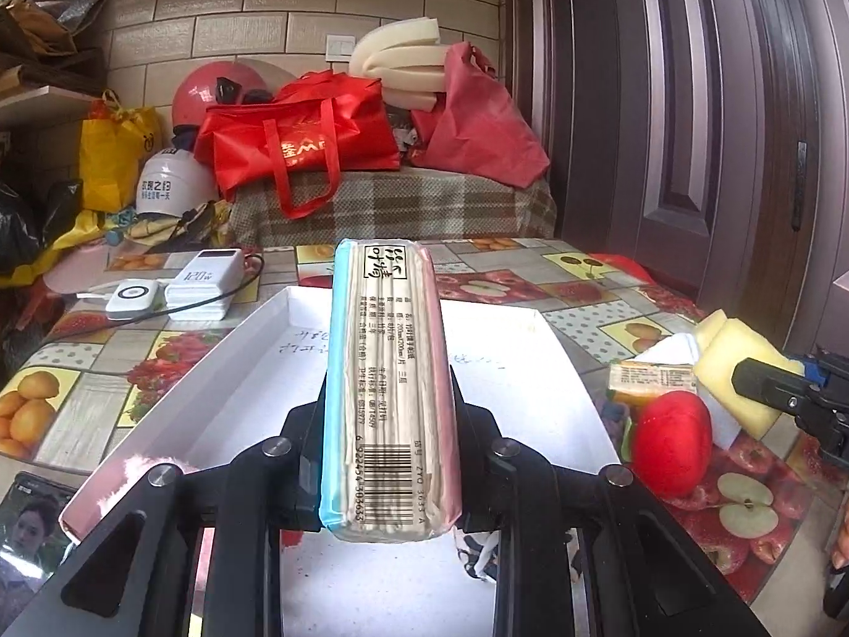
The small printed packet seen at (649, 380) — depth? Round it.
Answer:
Roughly 0.21 metres from the viewpoint.
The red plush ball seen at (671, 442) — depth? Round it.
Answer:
Roughly 0.16 metres from the viewpoint.
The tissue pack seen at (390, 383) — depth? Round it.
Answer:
Roughly 0.08 metres from the viewpoint.
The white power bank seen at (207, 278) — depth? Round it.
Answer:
Roughly 0.39 metres from the viewpoint.
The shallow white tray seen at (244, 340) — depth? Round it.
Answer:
Roughly 0.29 metres from the viewpoint.
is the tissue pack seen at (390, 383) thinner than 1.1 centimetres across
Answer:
no
